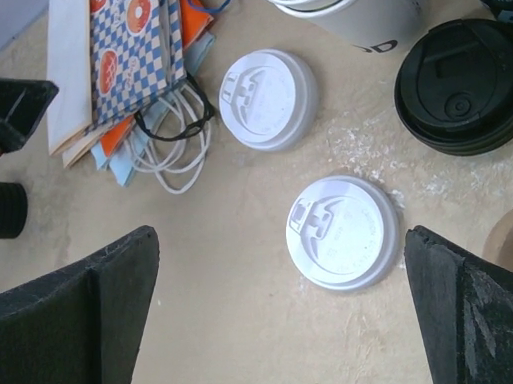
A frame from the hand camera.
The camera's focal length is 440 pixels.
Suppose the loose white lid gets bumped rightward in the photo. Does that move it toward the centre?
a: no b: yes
a
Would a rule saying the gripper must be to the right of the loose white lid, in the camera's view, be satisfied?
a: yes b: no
b
